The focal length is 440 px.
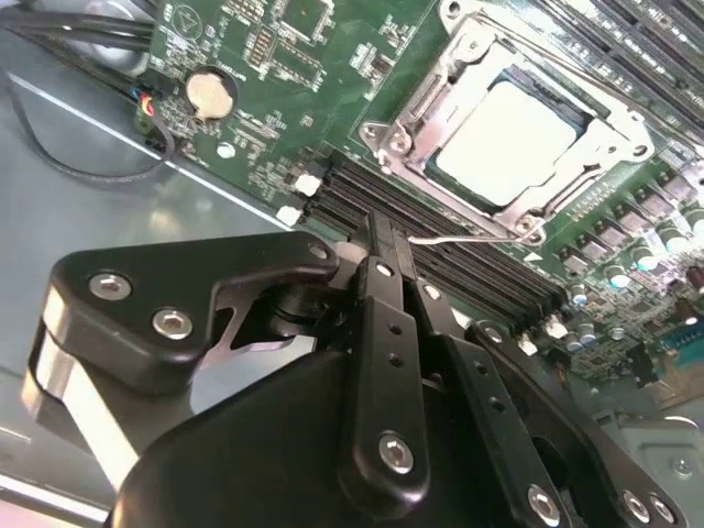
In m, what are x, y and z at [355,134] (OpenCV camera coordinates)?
(0.002, -0.056, 0.194)

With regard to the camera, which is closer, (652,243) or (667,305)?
(652,243)

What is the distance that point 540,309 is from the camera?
0.769ft

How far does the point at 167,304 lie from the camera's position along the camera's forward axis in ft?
0.24

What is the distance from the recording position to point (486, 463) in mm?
71

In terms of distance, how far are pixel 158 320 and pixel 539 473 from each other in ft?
0.22

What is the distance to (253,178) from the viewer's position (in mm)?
218

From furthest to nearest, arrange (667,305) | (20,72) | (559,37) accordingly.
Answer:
(667,305) > (20,72) > (559,37)

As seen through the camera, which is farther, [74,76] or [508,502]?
[74,76]

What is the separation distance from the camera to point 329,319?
0.376ft

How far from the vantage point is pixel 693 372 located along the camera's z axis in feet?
0.75

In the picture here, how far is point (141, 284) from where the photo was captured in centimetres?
7.5

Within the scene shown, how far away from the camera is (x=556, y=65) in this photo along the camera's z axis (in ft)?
0.52

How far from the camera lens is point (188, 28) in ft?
0.57

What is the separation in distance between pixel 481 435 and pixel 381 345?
2.4 cm

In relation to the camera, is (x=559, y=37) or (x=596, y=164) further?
(x=596, y=164)

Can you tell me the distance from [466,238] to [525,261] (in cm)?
3.5

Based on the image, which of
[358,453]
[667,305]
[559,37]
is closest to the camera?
[358,453]

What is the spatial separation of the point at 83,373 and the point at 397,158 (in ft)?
0.50

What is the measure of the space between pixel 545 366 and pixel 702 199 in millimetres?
127

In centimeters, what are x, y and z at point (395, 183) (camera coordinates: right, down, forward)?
(2.1, -3.7, 20.5)

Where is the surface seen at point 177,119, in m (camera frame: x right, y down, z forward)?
(-0.081, -0.067, 0.203)

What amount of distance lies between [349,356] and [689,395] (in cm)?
23.2
